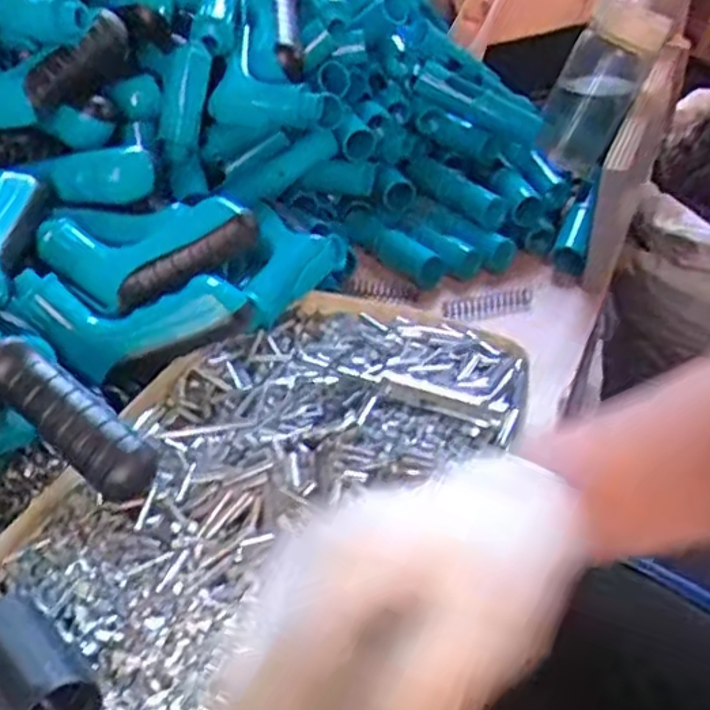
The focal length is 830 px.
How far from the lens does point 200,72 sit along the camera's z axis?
0.651 m

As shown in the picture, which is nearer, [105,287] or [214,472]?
[214,472]

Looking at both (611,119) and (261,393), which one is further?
(611,119)

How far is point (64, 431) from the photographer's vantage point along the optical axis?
0.424 metres

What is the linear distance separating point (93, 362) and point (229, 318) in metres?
0.090

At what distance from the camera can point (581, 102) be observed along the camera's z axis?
858mm

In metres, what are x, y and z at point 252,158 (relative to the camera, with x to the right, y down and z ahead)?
(-0.090, -0.171, 0.722)

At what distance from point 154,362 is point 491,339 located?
224mm

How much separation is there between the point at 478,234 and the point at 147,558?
1.509 feet

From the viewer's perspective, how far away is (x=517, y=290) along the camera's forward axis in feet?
2.335

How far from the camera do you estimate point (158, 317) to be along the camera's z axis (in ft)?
1.688

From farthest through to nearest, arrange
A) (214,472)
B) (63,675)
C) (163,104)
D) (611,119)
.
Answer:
(611,119)
(163,104)
(214,472)
(63,675)

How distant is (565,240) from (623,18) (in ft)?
0.897

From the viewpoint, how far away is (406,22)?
2.689 ft

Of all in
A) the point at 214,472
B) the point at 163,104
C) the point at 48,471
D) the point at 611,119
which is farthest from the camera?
the point at 611,119

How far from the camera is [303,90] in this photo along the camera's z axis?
25.72 inches

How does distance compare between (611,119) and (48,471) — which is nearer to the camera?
(48,471)

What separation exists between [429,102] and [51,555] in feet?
1.850

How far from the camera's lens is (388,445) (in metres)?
0.458

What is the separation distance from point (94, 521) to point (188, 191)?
1.071 ft

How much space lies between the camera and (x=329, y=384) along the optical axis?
1.713 ft

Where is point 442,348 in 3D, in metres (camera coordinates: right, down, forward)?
(0.059, -0.004, 0.559)

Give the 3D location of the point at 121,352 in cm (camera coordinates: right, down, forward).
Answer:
(-14.4, -0.1, 51.0)
